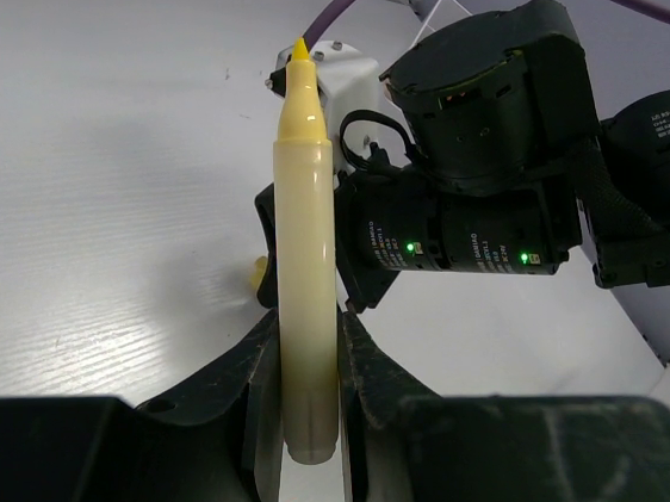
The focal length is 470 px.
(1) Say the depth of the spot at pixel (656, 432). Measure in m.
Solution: 0.034 metres
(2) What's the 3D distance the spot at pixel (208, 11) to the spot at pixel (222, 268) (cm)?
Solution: 31.5 centimetres
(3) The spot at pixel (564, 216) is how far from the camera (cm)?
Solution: 21.7 centimetres
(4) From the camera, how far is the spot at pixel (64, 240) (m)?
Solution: 0.291 metres
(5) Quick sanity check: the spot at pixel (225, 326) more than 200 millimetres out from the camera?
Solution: yes
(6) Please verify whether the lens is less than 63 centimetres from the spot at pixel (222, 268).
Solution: yes
